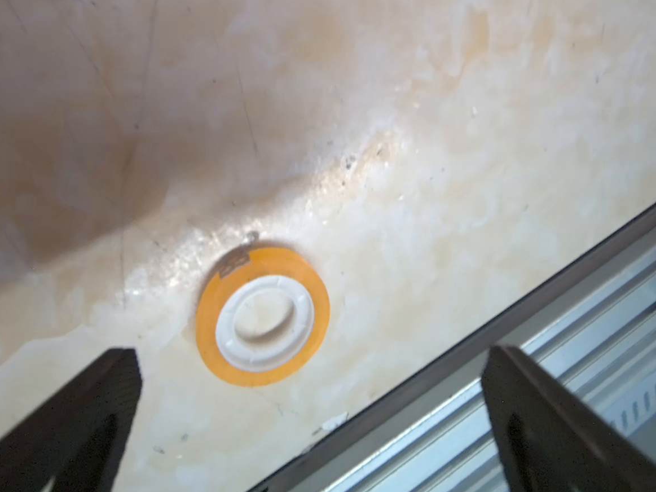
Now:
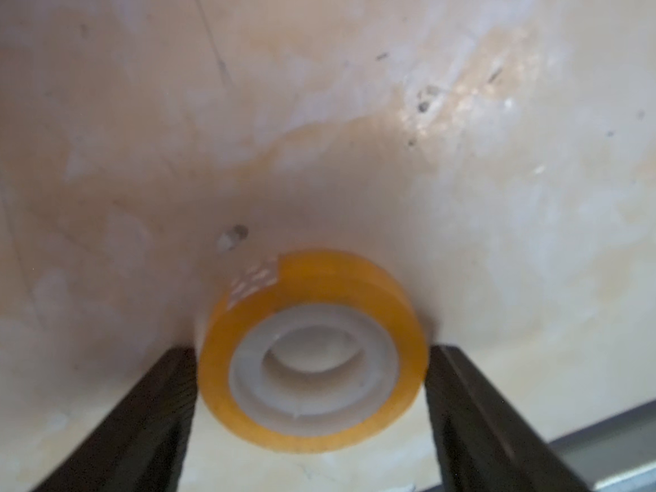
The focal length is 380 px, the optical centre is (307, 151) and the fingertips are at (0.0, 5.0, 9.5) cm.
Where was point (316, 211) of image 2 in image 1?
[295, 221]
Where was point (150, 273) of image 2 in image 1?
[200, 264]
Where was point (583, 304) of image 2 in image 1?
[430, 271]
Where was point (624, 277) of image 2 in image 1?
[447, 253]
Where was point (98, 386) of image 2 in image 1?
[152, 350]
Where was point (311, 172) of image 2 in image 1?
[294, 200]
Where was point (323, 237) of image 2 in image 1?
[298, 236]
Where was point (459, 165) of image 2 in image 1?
[366, 194]
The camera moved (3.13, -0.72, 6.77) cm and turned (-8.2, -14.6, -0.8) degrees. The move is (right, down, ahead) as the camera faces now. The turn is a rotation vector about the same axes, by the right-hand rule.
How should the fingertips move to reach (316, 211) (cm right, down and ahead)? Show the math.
In image 1: (295, 221)
Lens distortion: small
Without the rotation = (295, 221) rotated by (8.2, 14.6, 0.8) degrees = (392, 167)
Shift in x = 392 − 316 = 76 px
Pixels from centre = 392 − 307 = 85 px
Depth = (focal length × move right − pixels from centre × move ahead) / shift = (380 × 3.13 − 85 × 6.77) / 76 = (1189.4 − 575.45) / 76 = 613.95 / 76 = 8.1 cm
Right of the camera = (x − centre x) × depth / focal length = (316 − 307) × 8.1 / 380 = 0.2 cm
Down from the camera = (y − centre y) × depth / focal length = (211 − 151) × 8.1 / 380 = 1.3 cm
From the fingertips = (right, down, depth) − fingertips = (0.2, 1.3, 8.1) − (0.0, 5.0, 9.5) = (0.2, -3.7, -1.4) cm
Between the fingers? no
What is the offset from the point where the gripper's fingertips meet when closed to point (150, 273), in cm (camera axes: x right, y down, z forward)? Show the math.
In image 1: (200, 264)
Lens distortion: small
Without the rotation = (200, 264) rotated by (8.2, 14.6, 0.8) degrees = (300, 203)
Shift in x = 300 − 150 = 150 px
Pixels from centre = 300 − 307 = -7 px
Depth = (focal length × move right − pixels from centre × move ahead) / shift = (380 × 3.13 − (-7) × 6.77) / 150 = (1189.4 − (-47.39)) / 150 = 1236.79 / 150 = 8.2 cm
Right of the camera ≈ -3.4 cm
Down from the camera ≈ 2.5 cm
From the fingertips = (right, down, depth) − fingertips = (-3.4, 2.5, 8.2) − (0.0, 5.0, 9.5) = (-3.4, -2.5, -1.3) cm
Between the fingers? no
